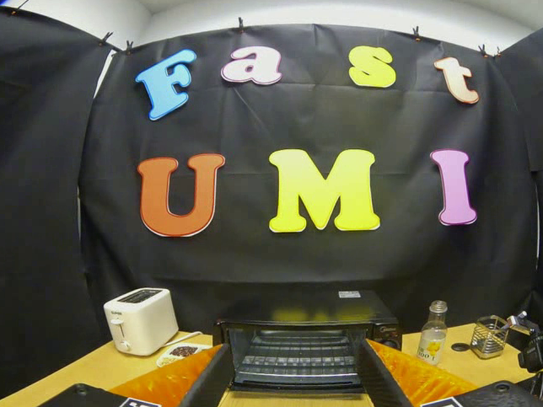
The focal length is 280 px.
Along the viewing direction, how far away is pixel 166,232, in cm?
81.2 centimetres.

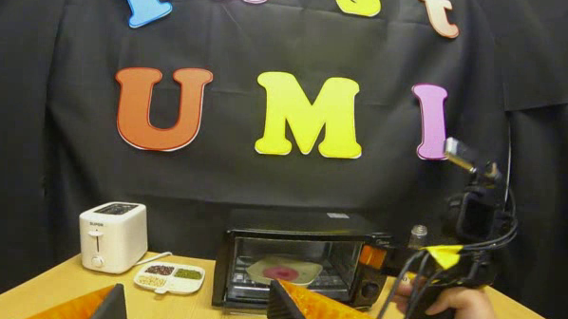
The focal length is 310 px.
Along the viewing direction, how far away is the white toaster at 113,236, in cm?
54.7 centimetres.

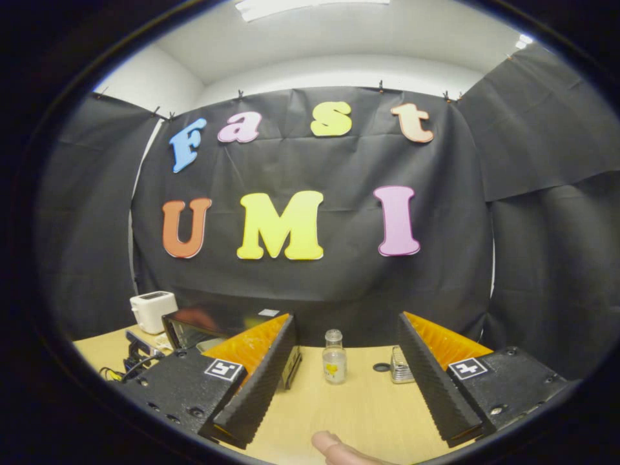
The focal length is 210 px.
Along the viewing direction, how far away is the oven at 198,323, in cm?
45.2 centimetres.

